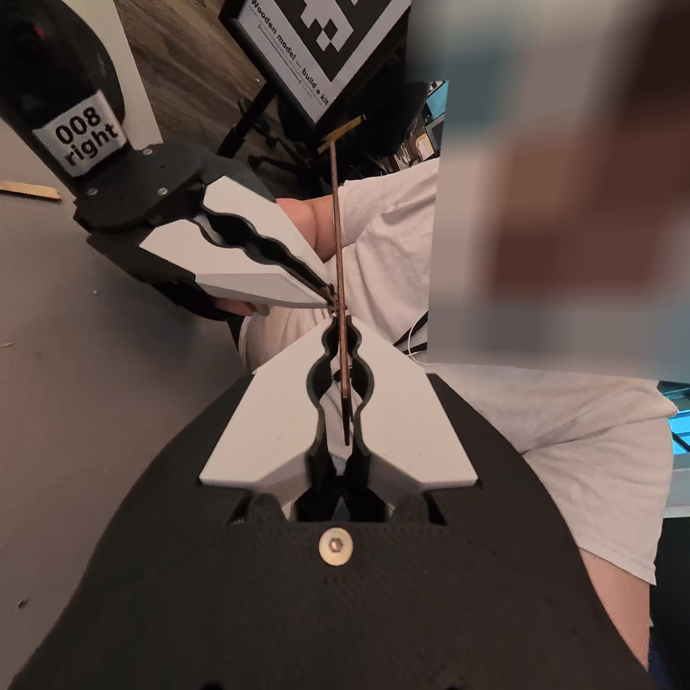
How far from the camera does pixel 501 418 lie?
300mm

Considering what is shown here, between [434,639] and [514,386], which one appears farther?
[514,386]

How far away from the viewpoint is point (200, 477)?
0.214ft

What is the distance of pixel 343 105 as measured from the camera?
559mm

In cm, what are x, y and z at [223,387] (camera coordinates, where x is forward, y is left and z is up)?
(25.6, 10.7, -3.7)

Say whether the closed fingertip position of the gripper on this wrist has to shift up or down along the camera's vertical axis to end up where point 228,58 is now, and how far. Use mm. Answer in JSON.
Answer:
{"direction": "up", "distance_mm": 1906}

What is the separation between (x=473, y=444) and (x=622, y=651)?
0.121ft

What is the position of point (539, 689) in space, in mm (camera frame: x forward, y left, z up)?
(37, -25, -44)

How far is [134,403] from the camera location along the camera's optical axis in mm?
198

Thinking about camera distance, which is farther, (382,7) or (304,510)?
(382,7)

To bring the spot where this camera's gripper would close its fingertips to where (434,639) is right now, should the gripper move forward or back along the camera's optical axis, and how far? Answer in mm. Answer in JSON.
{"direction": "back", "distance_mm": 112}

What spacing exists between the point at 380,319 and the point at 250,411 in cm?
28.6

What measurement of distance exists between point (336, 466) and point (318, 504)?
0.302ft

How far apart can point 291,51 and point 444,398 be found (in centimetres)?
71.2

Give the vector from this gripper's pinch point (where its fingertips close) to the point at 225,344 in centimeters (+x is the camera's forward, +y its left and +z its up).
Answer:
(12.2, 11.2, -1.3)

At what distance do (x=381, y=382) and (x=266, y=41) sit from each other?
2.373 feet

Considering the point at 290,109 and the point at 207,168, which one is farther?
the point at 290,109

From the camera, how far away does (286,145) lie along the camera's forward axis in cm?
202.7

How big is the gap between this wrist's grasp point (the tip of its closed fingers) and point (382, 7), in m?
0.610

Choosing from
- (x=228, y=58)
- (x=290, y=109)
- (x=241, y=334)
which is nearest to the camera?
(x=241, y=334)

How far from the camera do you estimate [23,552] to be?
0.455ft

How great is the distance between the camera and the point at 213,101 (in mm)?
1626

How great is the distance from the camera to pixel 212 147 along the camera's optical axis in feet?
4.815

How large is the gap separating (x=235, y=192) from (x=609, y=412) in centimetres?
36.3

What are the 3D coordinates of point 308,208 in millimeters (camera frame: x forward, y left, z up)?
(410, 52, 193)

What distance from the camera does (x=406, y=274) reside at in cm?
35.6

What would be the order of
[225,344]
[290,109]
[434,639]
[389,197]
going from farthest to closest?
[290,109] → [389,197] → [225,344] → [434,639]
